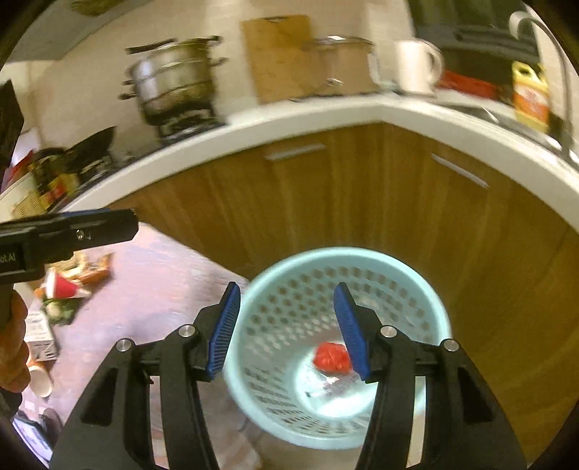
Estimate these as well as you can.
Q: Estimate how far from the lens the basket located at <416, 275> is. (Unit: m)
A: The distance from the camera to the basket located at <416, 275> is 0.257 meters.
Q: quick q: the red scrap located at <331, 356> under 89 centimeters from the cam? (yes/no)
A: Yes
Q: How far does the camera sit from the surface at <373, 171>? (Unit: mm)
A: The depth of the surface at <373, 171> is 596 millimeters.
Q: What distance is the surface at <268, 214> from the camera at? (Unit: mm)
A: Seen from the camera, the surface at <268, 214> lies at a depth of 584 millimeters.
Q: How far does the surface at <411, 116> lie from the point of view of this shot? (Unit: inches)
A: Looking through the camera, the surface at <411, 116> is about 15.0 inches away.
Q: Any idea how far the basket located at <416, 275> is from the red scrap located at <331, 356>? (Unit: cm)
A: As the crow flies, the basket located at <416, 275> to the red scrap located at <331, 356> is 23.5 centimeters.
